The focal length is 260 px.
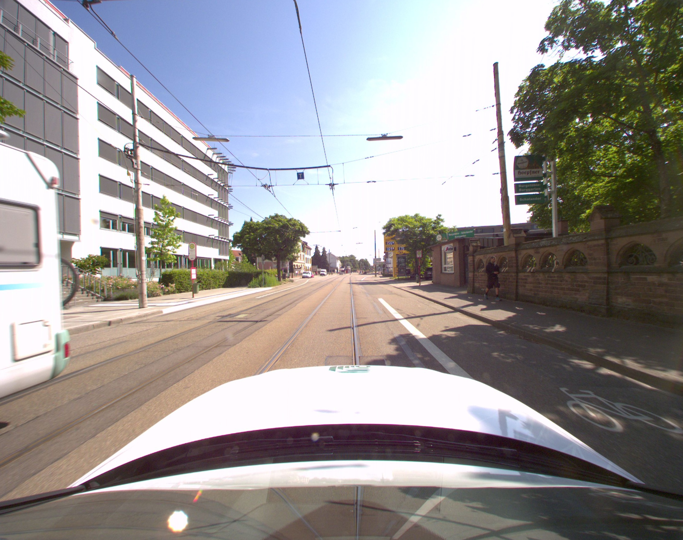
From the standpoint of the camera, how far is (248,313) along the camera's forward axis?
10.4 m

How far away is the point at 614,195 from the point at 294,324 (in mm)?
11008

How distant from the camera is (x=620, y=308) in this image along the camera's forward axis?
20.5 feet

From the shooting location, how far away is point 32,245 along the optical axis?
2678 mm

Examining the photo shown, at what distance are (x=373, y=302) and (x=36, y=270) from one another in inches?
439

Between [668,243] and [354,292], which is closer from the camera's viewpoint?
[668,243]

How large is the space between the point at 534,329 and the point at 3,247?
8666mm

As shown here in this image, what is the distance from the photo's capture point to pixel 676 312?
5201 millimetres

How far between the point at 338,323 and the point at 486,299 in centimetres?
721

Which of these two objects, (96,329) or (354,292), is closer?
(96,329)

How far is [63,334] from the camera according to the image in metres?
2.94

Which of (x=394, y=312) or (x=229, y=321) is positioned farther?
(x=394, y=312)

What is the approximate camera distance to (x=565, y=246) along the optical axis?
7851mm

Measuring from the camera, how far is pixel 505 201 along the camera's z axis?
11.9 m

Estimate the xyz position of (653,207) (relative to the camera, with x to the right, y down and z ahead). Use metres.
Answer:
(9.60, -1.89, 7.99)

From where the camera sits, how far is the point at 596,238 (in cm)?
671

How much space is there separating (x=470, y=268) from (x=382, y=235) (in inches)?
884

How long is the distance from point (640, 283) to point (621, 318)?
0.96 meters

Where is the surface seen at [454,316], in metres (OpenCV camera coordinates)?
(3.58, 1.58, 8.49)

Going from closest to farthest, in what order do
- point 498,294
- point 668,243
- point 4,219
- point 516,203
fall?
point 4,219, point 668,243, point 516,203, point 498,294

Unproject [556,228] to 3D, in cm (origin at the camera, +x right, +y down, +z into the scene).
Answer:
(740, -138, 898)

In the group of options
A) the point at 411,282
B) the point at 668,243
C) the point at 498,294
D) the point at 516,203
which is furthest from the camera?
the point at 411,282

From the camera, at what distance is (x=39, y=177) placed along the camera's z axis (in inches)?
109
